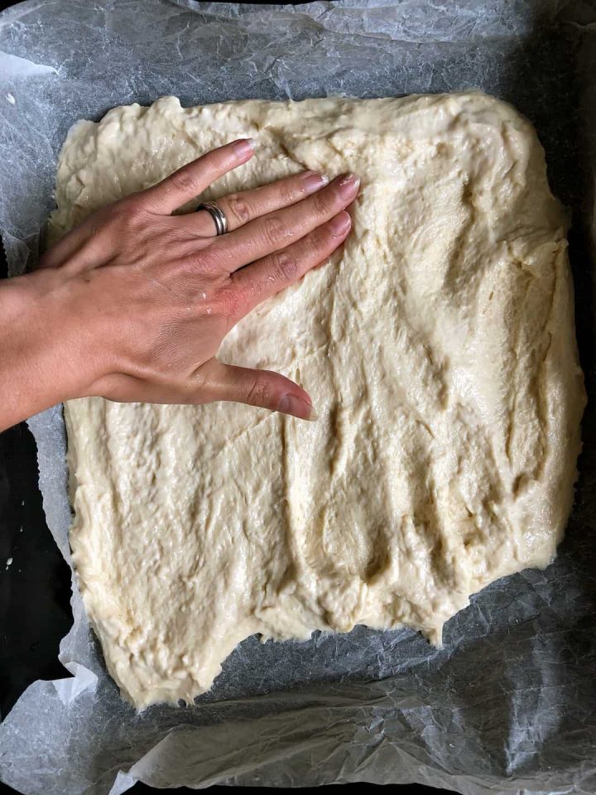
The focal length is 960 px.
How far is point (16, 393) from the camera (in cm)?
44.1
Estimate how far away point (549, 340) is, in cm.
49.8
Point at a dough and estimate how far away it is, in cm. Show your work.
Location: (373, 371)
Edges: (170, 698), (497, 102)
Span in pixels = sqrt((497 - 170)^2 + (698 - 102)^2) = 680 px
True span: about 36.0 cm
Depth = focal length * true span / span in pixels = 960 * 36.0 / 680 = 50.8 cm
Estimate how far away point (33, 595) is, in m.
0.53
